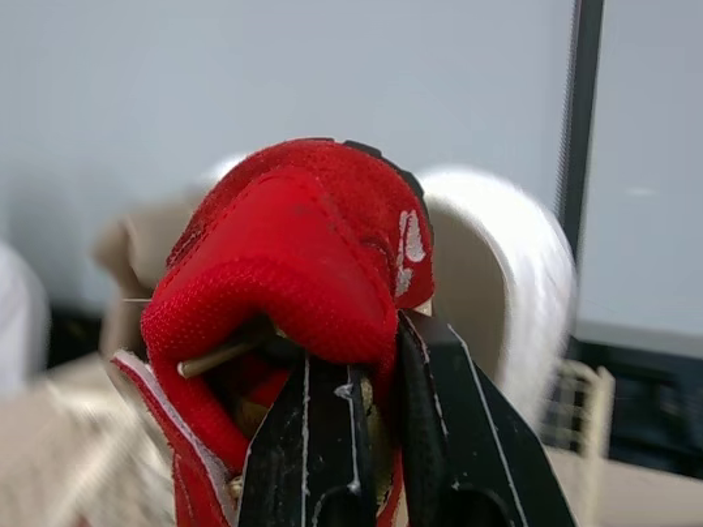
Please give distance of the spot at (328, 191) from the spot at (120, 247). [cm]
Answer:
14
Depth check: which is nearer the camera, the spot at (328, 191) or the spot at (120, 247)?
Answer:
spot at (328, 191)
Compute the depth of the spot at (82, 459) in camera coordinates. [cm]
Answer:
23
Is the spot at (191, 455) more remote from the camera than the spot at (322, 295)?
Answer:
yes
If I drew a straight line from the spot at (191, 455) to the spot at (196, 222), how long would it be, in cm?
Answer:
4
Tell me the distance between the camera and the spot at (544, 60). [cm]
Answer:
67
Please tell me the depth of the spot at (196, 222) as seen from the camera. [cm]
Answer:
9
